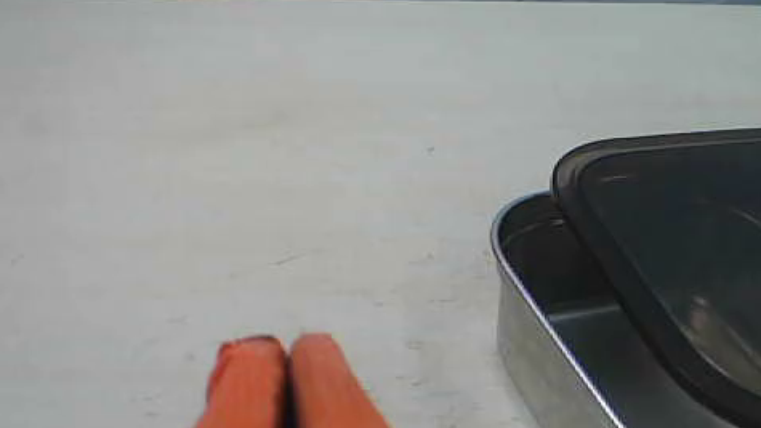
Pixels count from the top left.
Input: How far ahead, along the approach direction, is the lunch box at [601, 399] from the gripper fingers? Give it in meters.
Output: About 0.110 meters.
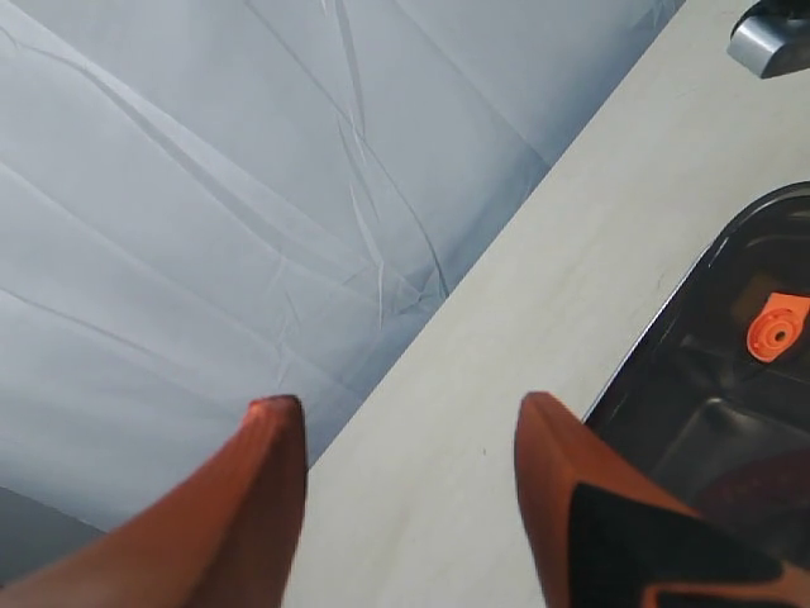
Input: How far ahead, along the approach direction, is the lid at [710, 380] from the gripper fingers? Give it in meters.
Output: About 0.244 meters.
